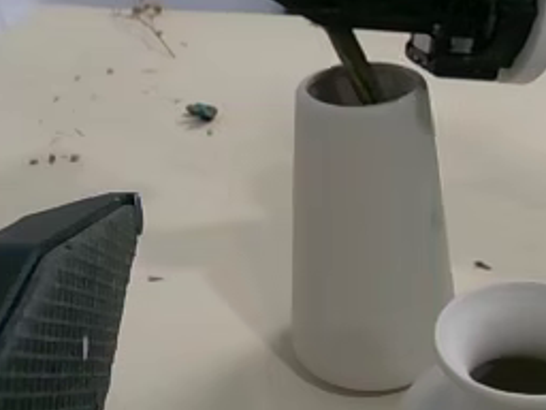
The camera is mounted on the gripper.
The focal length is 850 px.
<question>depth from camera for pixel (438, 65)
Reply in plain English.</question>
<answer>The camera sees pixel (438, 65) at a depth of 32.7 centimeters.</answer>
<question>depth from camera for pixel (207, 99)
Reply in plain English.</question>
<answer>The camera sees pixel (207, 99) at a depth of 70.5 centimeters.</answer>
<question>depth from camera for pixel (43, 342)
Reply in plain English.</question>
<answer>The camera sees pixel (43, 342) at a depth of 7.6 centimeters.</answer>
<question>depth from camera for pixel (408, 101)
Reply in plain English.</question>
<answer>The camera sees pixel (408, 101) at a depth of 32.3 centimeters.</answer>
